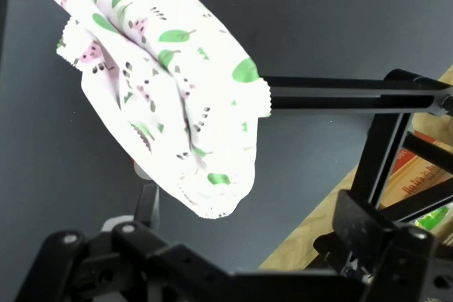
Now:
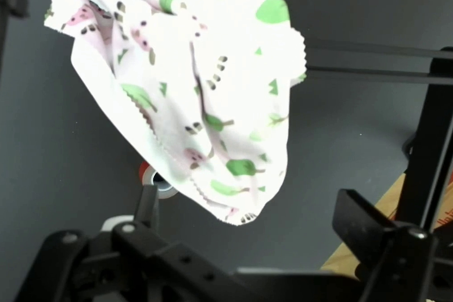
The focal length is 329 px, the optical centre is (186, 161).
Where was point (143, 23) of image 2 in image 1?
[146, 82]
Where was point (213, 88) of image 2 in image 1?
[198, 130]
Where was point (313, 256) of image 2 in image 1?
[283, 224]
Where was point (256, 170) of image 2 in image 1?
[230, 182]
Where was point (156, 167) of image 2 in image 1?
[151, 176]
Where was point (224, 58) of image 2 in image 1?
[207, 108]
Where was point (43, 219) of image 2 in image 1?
[44, 196]
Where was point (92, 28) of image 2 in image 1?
[101, 66]
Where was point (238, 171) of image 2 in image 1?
[216, 181]
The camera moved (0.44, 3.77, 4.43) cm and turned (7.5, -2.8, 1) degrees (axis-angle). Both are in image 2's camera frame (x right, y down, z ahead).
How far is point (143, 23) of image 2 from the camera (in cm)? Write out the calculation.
Same point in image 1: (146, 82)
Lens distortion: small
Corrected for the turn = (146, 82) rotated by (-7.5, 2.8, -1) degrees = (162, 127)
Parallax in y = 127 − 23 = 104 px
Pixels from centre = 127 − 161 = -34 px
Depth = (focal length × move down − pixels from centre × move ahead) / parallax = (329 × 3.77 − (-34) × 4.43) / 104 = (1240.33 − (-150.62)) / 104 = 1390.95 / 104 = 13.4 cm
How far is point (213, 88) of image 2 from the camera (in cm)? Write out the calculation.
Same point in image 1: (198, 130)
Lens distortion: small
Corrected for the turn = (198, 130) rotated by (-7.5, 2.8, -1) degrees = (214, 173)
Parallax in y = 173 − 88 = 85 px
Pixels from centre = 173 − 161 = 12 px
Depth = (focal length × move down − pixels from centre × move ahead) / parallax = (329 × 3.77 − 12 × 4.43) / 85 = (1240.33 − 53.16) / 85 = 1187.17 / 85 = 14.0 cm
